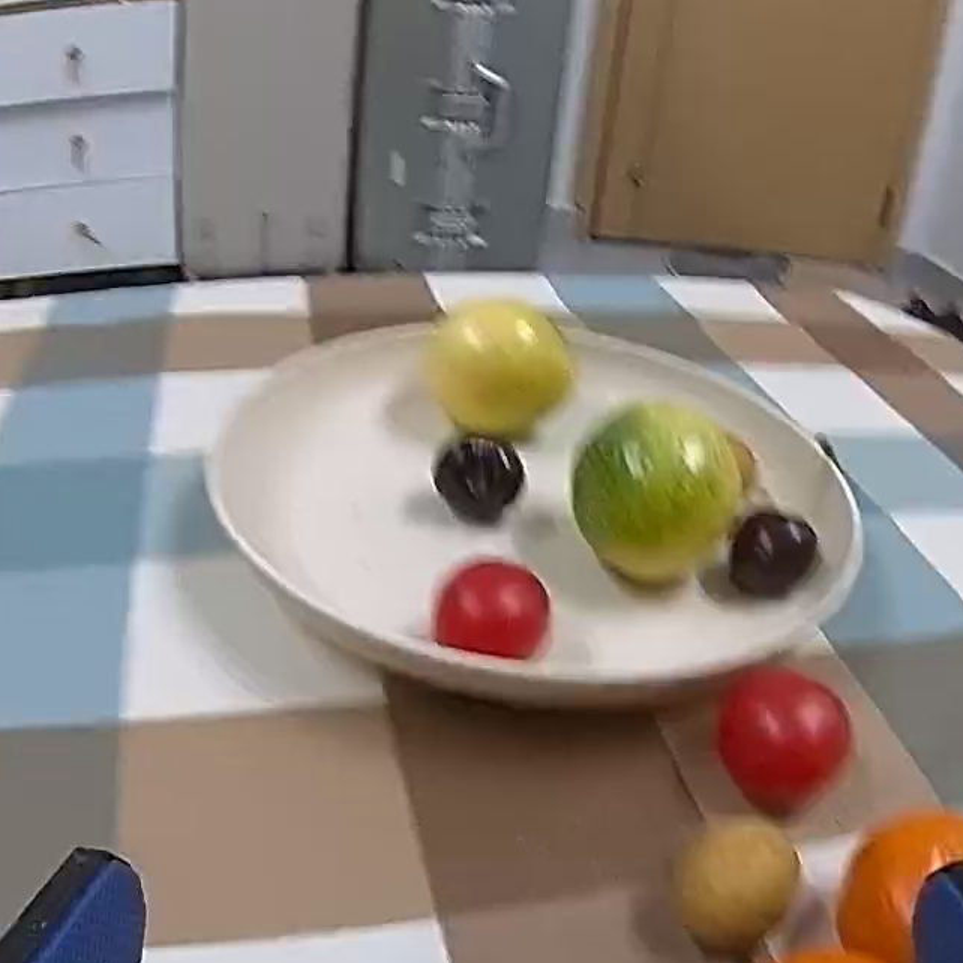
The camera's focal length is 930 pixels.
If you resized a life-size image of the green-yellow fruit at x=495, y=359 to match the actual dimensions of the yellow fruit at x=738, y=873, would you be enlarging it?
no
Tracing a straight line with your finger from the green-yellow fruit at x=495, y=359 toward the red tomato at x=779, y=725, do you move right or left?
right
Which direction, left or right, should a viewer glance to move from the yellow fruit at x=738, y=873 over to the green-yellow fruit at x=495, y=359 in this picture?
left
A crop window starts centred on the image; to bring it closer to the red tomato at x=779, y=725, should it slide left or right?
right
